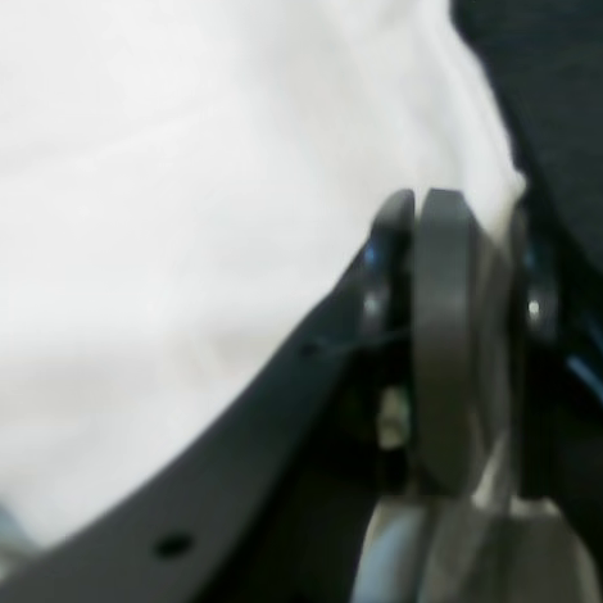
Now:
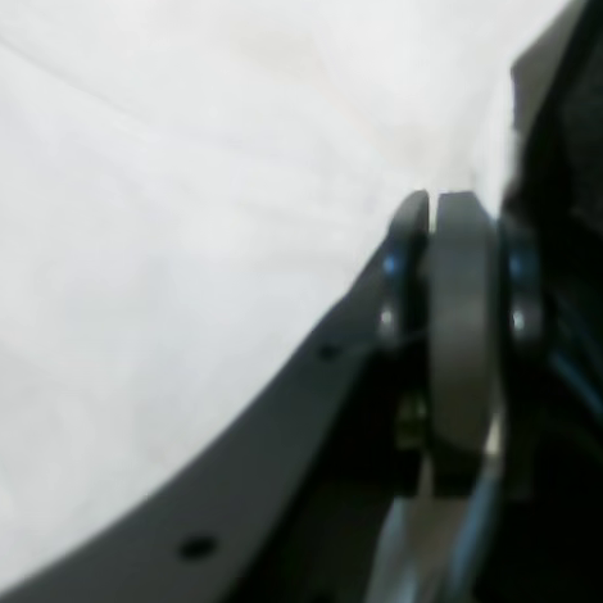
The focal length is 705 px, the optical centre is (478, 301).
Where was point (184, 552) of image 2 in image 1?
on the gripper
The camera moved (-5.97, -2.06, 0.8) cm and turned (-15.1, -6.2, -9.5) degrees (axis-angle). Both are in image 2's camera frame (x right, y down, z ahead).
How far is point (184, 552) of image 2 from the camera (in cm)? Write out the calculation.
Same point in image 1: it moves with the camera, so can't triangulate
Depth by eye ≈ 5.7 cm
